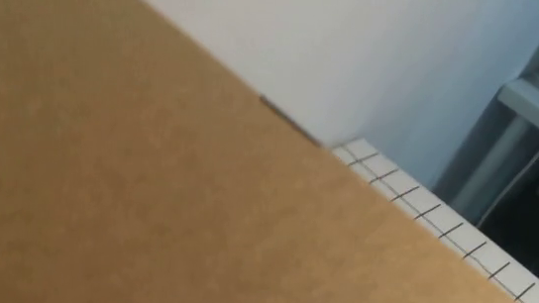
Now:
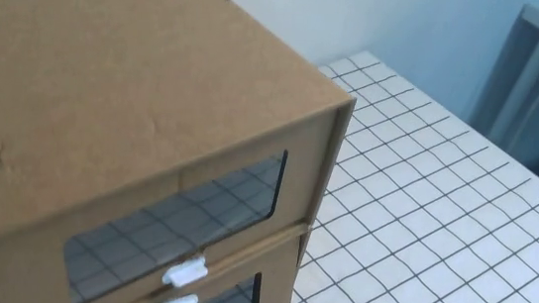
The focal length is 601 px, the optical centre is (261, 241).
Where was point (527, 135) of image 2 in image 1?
[489, 213]
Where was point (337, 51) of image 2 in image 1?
[331, 138]
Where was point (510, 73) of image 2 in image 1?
[480, 152]
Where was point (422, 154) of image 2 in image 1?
hidden
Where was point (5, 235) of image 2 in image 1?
out of view
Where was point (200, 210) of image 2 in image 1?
out of view
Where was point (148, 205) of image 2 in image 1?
out of view
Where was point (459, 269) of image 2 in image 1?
out of view
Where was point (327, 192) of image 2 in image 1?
out of view
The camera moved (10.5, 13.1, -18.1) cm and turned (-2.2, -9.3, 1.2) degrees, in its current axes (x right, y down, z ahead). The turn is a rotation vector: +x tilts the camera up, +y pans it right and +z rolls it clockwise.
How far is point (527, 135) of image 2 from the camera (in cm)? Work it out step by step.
In image 1: (489, 213)
Lens distortion: small
Without the rotation = (489, 213) rotated by (2.2, 9.3, -1.2) degrees = (609, 180)
Disparity in x = 609 - 527 = 82 px
Pixels from centre = 609 - 261 = 348 px
Depth = (focal length * move right - pixels from centre * move ahead) / disparity = (601 * 10.5 - 348 * (-18.1)) / 82 = (6310.5 - (-6298.8)) / 82 = 12609.3 / 82 = 153.8 cm
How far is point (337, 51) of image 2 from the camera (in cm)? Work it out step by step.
In image 1: (331, 138)
Lens distortion: small
Without the rotation = (331, 138) rotated by (2.2, 9.3, -1.2) degrees = (431, 108)
Disparity in x = 431 - 337 = 94 px
Pixels from centre = 431 - 261 = 170 px
Depth = (focal length * move right - pixels from centre * move ahead) / disparity = (601 * 10.5 - 170 * (-18.1)) / 94 = (6310.5 - (-3077)) / 94 = 9387.5 / 94 = 99.9 cm
